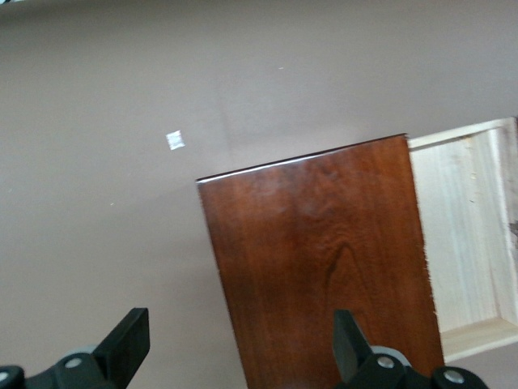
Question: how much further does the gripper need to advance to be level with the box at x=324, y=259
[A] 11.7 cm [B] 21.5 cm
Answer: [B]

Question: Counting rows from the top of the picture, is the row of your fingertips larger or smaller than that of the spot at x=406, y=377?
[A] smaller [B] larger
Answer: [A]

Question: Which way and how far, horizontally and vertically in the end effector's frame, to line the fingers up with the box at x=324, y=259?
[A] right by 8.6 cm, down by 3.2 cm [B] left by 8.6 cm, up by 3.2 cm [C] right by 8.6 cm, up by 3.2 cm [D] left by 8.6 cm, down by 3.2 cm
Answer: [A]

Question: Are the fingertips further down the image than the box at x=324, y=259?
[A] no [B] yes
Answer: [B]

